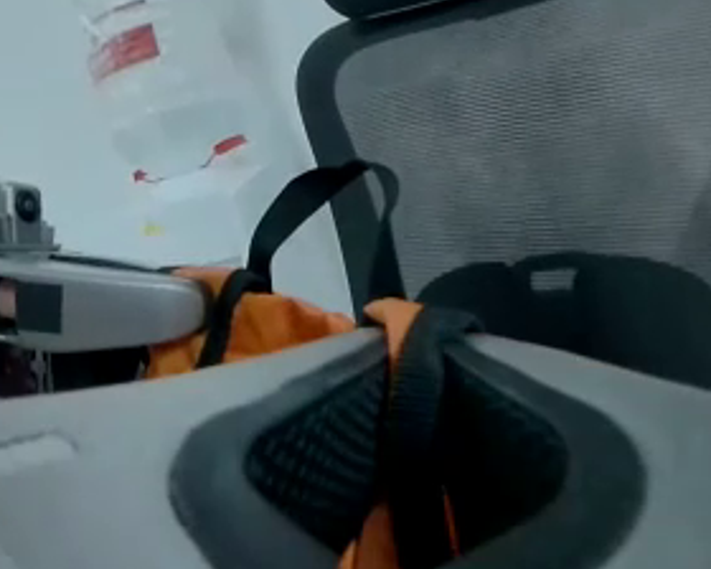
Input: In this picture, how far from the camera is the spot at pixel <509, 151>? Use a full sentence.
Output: Seen from the camera, the spot at pixel <509, 151> lies at a depth of 12.6 inches.
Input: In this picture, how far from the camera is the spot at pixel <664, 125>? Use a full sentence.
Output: Seen from the camera, the spot at pixel <664, 125> lies at a depth of 9.1 inches.
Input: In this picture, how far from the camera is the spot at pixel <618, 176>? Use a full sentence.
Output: Seen from the camera, the spot at pixel <618, 176> lies at a depth of 10.6 inches.
